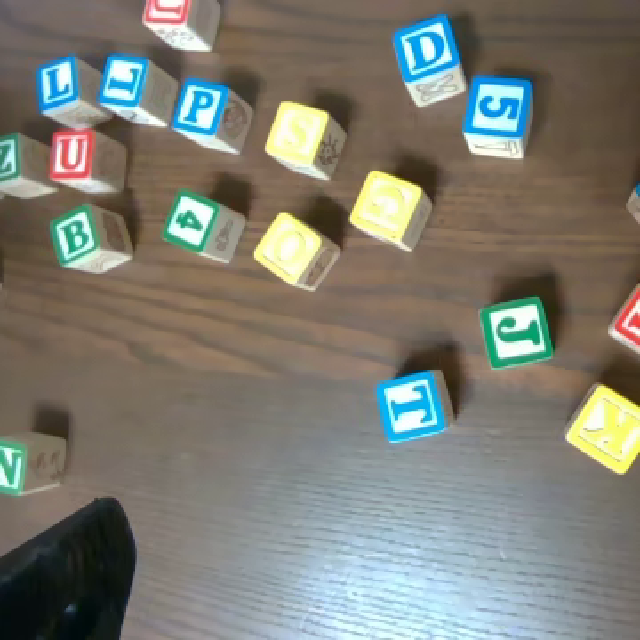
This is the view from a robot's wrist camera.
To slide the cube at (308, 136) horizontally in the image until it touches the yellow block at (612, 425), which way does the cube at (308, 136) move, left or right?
right
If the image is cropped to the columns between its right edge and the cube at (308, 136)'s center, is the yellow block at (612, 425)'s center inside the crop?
yes
